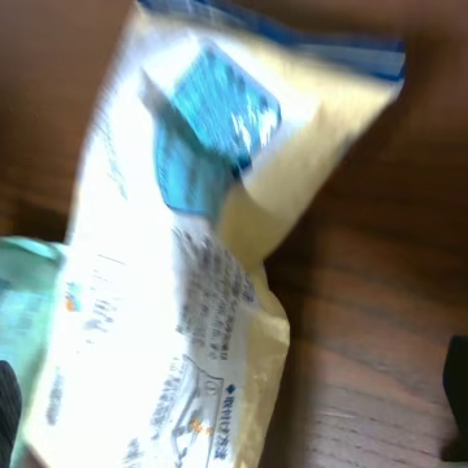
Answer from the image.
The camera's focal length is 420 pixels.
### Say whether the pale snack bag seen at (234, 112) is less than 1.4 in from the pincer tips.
No.

